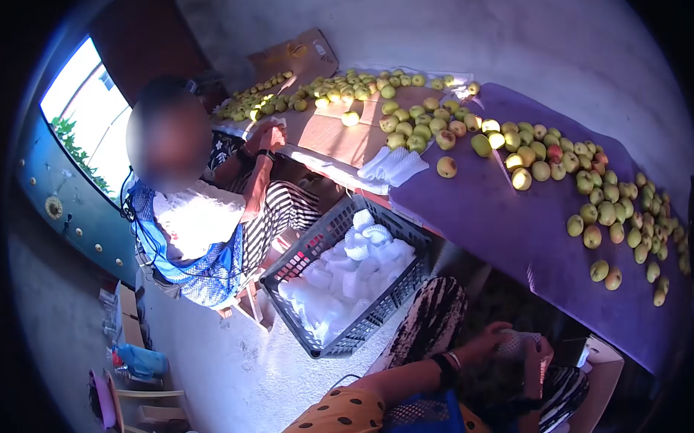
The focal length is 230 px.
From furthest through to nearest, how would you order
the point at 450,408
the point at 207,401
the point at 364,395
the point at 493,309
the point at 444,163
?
the point at 207,401
the point at 493,309
the point at 444,163
the point at 364,395
the point at 450,408

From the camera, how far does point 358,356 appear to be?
75.3cm

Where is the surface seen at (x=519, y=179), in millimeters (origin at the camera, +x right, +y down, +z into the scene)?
(435, -101, 453)

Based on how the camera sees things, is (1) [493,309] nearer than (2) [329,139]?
Yes

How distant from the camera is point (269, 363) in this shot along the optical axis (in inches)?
32.32

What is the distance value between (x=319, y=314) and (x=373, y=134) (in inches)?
24.72

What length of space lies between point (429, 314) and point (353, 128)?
2.257ft

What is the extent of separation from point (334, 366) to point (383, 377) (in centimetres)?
58.0

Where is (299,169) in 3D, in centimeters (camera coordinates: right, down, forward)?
(-25.7, -25.3, 119.4)

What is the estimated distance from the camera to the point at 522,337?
0.32 metres

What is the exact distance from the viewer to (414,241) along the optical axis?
0.72 meters

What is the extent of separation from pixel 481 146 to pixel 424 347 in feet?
1.77

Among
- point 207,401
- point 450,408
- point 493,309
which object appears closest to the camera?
point 450,408

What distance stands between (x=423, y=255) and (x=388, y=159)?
0.31 metres

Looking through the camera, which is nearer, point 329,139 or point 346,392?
point 346,392

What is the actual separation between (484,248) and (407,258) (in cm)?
32.3

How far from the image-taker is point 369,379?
0.28 m

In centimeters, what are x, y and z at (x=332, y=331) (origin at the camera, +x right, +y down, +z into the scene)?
(-4.6, 33.9, 61.3)

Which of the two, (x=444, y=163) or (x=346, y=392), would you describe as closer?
(x=346, y=392)

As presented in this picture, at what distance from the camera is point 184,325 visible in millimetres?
1056

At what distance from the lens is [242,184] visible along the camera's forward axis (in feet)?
2.81

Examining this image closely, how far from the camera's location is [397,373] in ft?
0.99

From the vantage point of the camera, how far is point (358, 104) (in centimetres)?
91.9
